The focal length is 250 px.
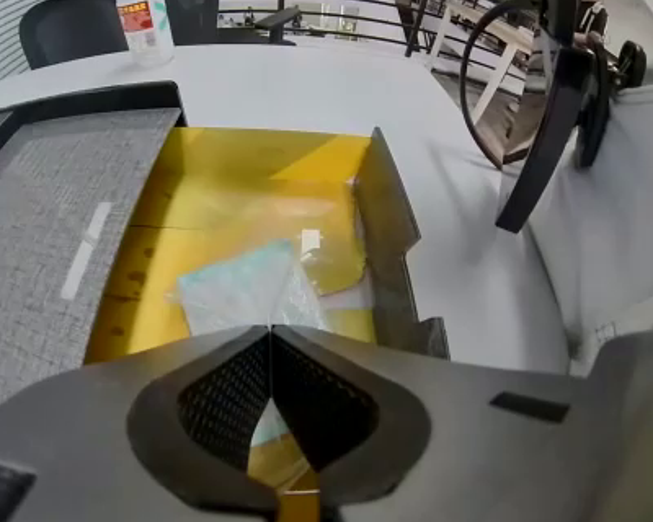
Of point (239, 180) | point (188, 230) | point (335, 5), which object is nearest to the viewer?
point (188, 230)

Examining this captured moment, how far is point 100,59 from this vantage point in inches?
8.97

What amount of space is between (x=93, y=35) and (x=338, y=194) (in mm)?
694

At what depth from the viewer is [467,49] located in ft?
0.566

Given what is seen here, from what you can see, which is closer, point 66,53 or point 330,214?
point 330,214

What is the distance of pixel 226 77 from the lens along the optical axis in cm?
23.3

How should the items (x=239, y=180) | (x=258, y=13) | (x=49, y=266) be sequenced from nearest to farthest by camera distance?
(x=49, y=266), (x=239, y=180), (x=258, y=13)

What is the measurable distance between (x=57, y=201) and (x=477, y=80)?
11.648ft

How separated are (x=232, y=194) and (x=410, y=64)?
1.326 ft

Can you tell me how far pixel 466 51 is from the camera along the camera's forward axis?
175mm

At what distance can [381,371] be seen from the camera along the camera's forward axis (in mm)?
72

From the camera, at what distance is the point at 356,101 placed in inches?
9.73

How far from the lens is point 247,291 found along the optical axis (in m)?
0.140

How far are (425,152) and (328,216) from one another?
0.448 ft

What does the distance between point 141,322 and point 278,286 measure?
3.21 inches

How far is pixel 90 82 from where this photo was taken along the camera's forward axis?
19.4 cm

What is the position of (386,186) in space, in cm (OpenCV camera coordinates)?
(3.4, -4.0, 13.4)

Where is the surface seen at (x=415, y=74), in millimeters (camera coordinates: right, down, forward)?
(158, -284, 319)

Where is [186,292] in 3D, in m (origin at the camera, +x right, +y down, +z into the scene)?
(-0.080, 0.022, 0.131)

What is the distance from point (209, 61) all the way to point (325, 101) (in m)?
0.198

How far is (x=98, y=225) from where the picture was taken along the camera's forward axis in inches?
2.89

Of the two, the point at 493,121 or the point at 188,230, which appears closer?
the point at 188,230

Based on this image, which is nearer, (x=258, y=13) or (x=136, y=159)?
(x=136, y=159)
